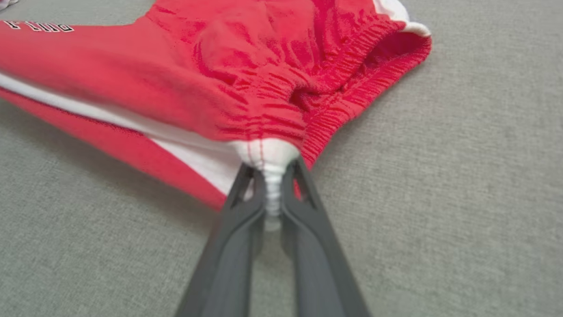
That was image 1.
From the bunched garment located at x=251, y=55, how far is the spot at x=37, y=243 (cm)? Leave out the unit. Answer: 14.6
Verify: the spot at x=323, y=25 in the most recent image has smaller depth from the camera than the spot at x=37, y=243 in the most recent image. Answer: no
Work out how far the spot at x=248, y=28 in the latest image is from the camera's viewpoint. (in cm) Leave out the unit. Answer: 18.5
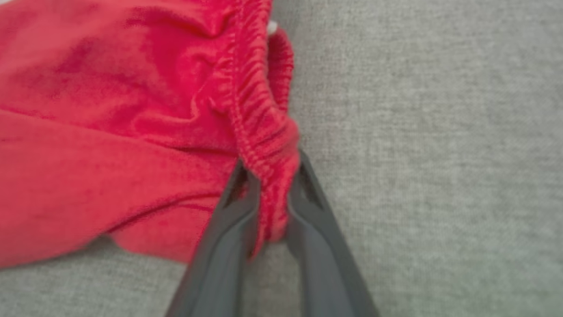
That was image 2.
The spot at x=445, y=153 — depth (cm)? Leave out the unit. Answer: 8.8
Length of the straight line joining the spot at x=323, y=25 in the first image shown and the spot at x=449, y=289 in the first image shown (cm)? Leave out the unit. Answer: 16.7
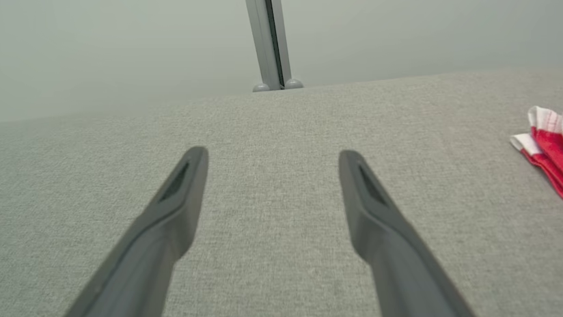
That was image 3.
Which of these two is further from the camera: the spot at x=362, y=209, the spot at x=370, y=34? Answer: spot at x=370, y=34
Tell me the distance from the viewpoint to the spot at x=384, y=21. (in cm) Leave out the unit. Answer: 60.1
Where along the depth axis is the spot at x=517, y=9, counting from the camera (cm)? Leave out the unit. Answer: 55.9
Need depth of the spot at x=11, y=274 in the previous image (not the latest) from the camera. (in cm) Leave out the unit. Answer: 10.0
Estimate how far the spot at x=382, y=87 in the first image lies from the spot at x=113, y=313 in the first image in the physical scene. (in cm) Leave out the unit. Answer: 17.4
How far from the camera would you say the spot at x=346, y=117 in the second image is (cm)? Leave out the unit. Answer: 10.1
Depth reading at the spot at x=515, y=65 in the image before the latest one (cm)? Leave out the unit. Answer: 9.8
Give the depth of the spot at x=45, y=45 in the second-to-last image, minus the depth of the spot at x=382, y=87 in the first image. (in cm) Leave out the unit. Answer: -7.7
